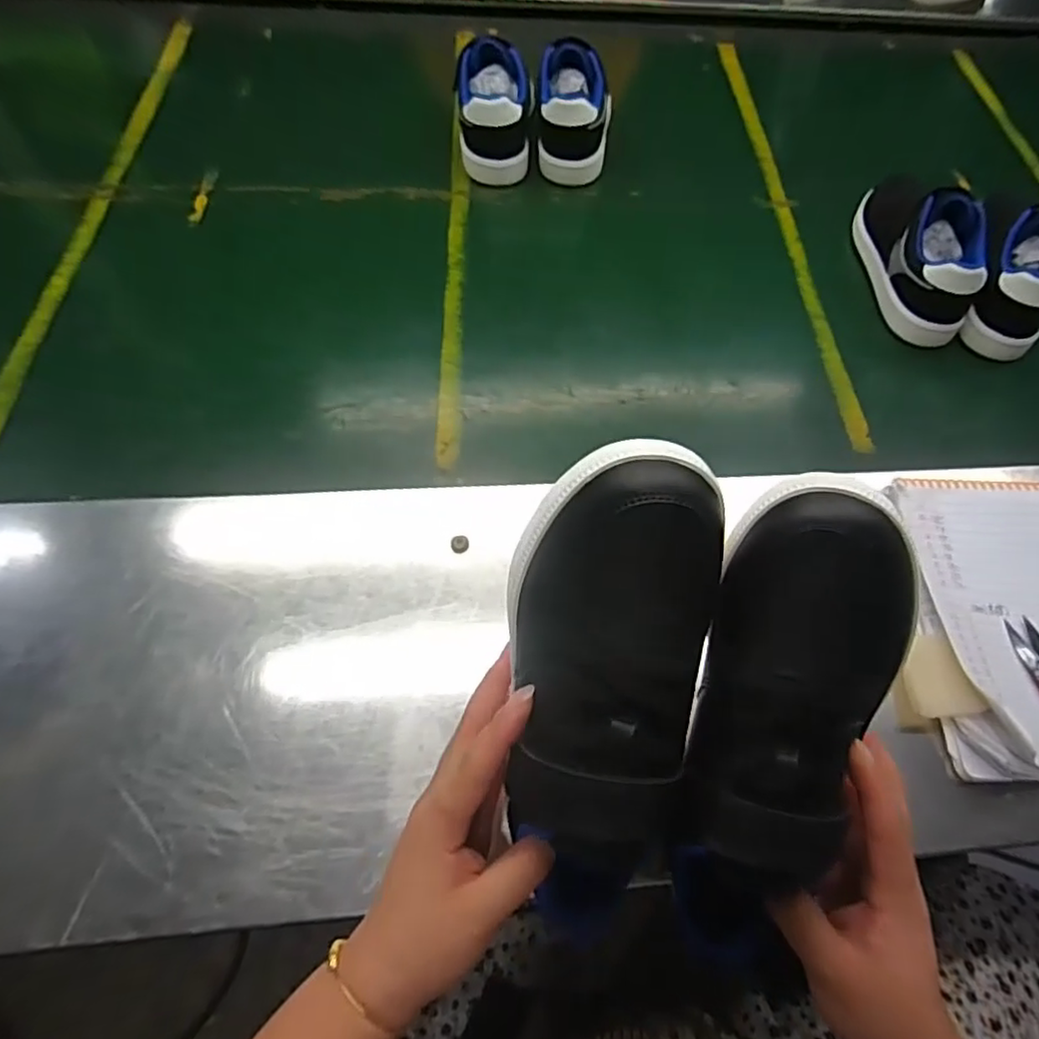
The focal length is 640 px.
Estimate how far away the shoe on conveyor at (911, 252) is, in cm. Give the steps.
Endpoints: (917, 181), (917, 347)
True size ≈ 16.2 cm
Size in pixels = 347 - 181 = 166 px
Depth = focal length × true size / size in pixels = 640 × 16.2 / 166 = 62.5 cm
